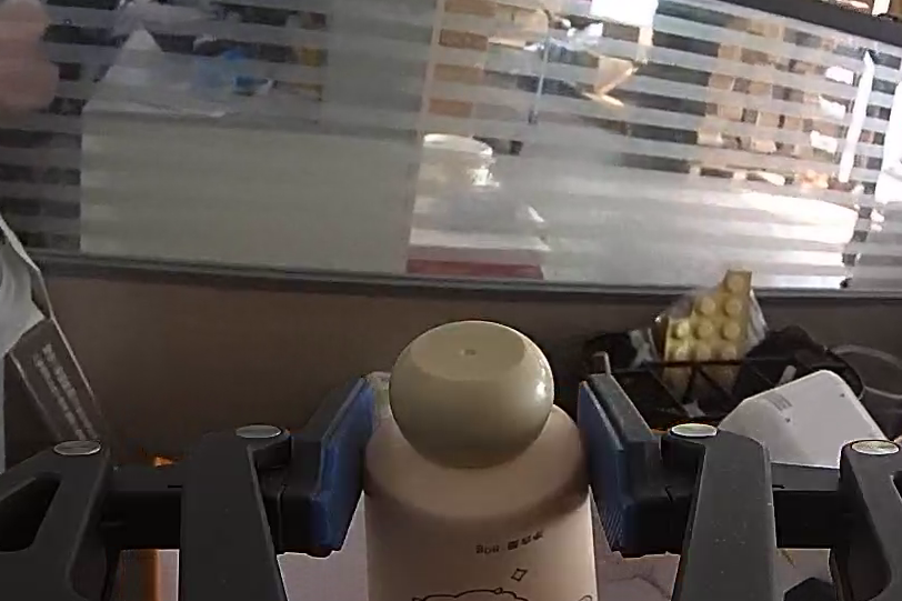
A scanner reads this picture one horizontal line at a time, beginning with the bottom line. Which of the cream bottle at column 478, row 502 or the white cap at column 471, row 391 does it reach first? the cream bottle
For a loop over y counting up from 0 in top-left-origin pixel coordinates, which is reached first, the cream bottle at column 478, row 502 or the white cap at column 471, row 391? the white cap
